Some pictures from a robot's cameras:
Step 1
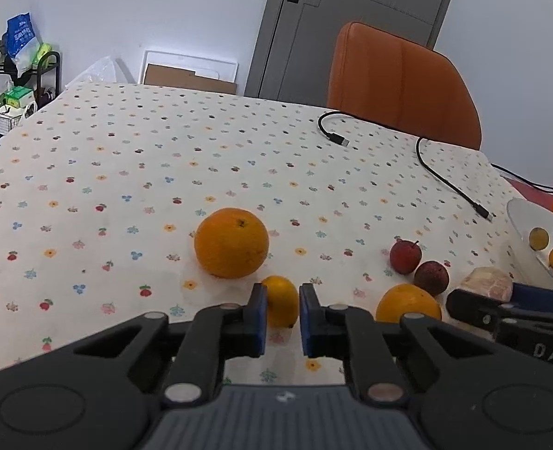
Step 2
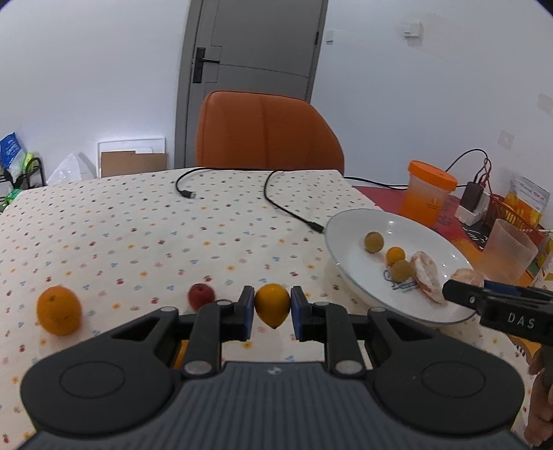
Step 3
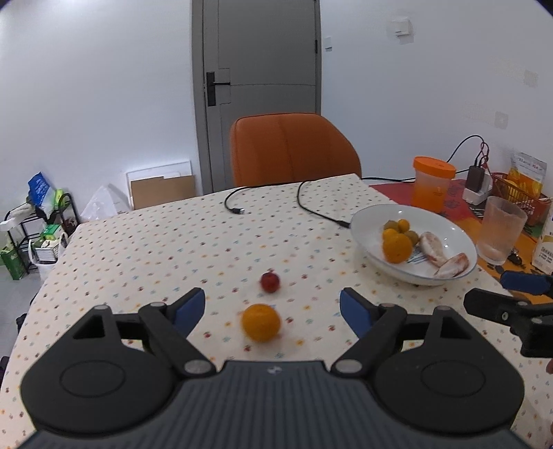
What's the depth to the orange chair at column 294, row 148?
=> 78 centimeters
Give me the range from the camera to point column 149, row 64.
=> 124 centimeters
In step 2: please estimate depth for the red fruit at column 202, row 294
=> 20 centimeters
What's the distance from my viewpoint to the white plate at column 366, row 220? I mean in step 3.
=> 40 centimeters
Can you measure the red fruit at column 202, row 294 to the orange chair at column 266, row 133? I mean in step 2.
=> 57 centimeters
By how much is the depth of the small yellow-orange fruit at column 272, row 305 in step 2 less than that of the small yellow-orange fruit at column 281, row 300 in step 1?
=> 3 centimeters
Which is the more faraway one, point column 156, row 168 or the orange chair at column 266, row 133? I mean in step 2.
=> point column 156, row 168
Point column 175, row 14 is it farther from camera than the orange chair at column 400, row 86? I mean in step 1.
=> yes
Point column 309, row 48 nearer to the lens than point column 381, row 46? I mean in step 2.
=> no
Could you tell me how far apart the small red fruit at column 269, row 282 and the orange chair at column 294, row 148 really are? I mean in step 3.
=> 58 centimeters
